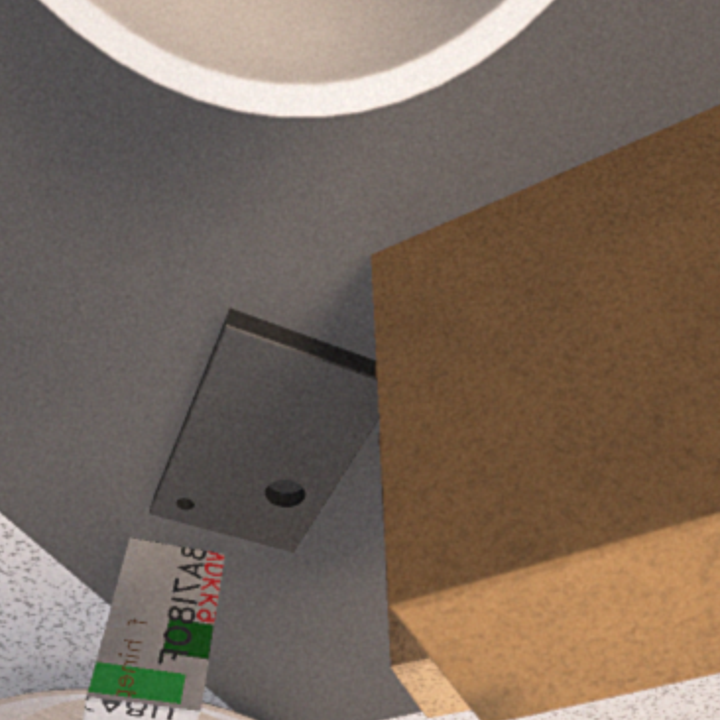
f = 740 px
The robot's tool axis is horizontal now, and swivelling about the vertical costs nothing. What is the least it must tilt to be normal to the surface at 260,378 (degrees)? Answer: 90
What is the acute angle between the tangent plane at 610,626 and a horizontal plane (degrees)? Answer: 0
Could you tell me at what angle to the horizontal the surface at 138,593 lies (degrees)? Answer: 90
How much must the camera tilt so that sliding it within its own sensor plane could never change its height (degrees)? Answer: 37
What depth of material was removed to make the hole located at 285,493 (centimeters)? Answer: 0.6
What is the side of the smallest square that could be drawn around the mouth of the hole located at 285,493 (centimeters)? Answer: 1.3
